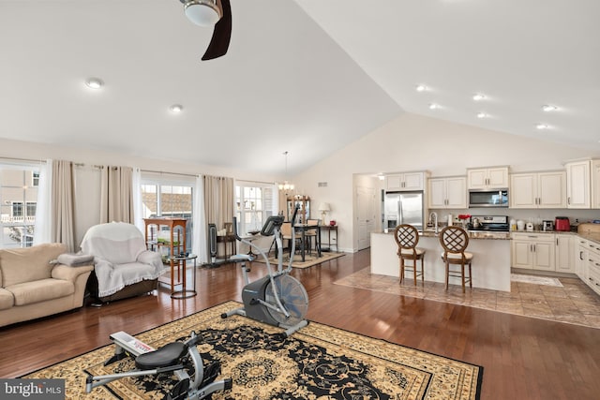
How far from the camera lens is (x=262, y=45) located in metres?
3.85

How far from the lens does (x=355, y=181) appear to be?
852 centimetres

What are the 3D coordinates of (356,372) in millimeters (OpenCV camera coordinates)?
(477, 1451, 2408)

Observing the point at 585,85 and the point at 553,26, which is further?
the point at 585,85

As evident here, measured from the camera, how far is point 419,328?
3275 millimetres

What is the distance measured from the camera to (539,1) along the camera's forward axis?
1834 mm

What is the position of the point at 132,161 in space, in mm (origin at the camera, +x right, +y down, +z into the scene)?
(-3263, -750, 5582)

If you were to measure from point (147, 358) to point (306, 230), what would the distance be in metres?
6.12

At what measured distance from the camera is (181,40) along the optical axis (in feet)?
11.1

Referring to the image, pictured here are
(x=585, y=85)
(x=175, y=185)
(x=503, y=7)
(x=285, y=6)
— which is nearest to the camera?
(x=503, y=7)

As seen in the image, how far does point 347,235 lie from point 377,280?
10.6ft

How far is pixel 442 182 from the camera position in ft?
22.6

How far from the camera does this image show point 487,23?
7.38 ft

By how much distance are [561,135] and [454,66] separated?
3.29m

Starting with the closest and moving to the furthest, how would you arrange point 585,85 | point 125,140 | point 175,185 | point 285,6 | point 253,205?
1. point 585,85
2. point 285,6
3. point 125,140
4. point 175,185
5. point 253,205

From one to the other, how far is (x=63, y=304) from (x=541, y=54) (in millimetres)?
5931

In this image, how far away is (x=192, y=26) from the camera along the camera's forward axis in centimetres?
323

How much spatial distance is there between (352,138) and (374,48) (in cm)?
444

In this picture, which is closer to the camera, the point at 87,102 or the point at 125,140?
the point at 87,102

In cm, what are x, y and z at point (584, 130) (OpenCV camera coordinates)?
(419, -102, 421)

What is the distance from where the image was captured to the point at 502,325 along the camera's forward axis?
11.0ft

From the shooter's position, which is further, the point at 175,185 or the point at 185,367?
the point at 175,185

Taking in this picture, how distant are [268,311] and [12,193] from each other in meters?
4.25
